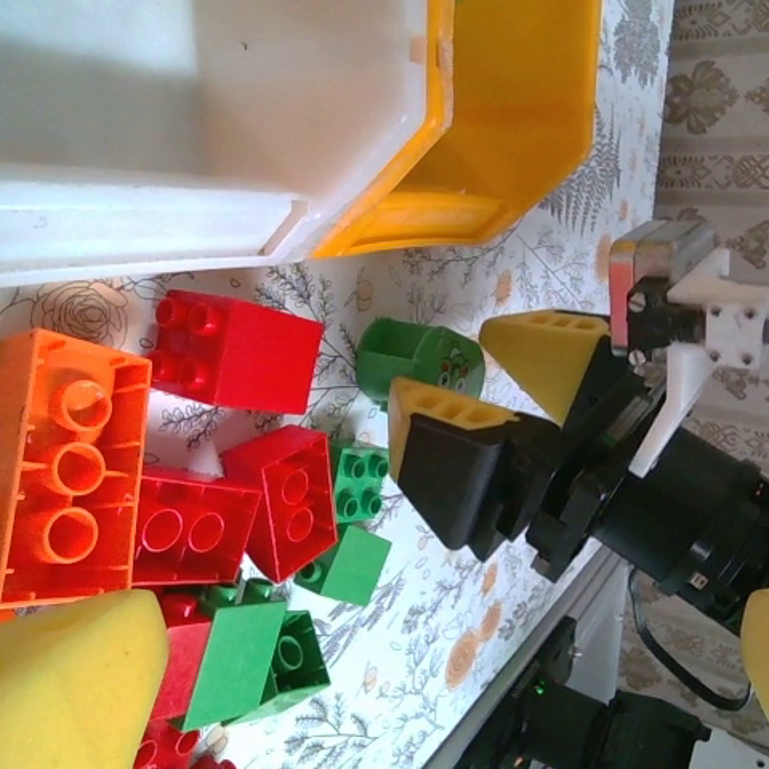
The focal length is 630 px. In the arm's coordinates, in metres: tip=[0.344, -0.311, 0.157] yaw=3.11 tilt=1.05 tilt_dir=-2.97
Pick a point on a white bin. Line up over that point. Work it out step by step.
White bin: pixel (120, 225)
Where the gripper would land: (67, 468)
Error right in the picture ~ 0.014 m
Error up in the picture ~ 0.057 m
Picture right, in the arm's axes = (cos(yaw), sin(yaw)) = (cos(3.11), sin(3.11)) = (-1.000, 0.032)
Picture up, in the arm's axes = (-sin(yaw), cos(yaw)) = (-0.032, -1.000)
Move = error right * picture right + error up * picture up = 0.014 * (-1.000, 0.032) + 0.057 * (-0.032, -1.000) = (-0.016, -0.057) m
Goal = tip + move = (0.344, -0.311) + (-0.016, -0.057) = (0.328, -0.368) m
Distance to move = sqrt((-0.016)**2 + (-0.057)**2) = 0.059 m
Lined up before the move (within 0.02 m)? 0.059 >= 0.02, so no
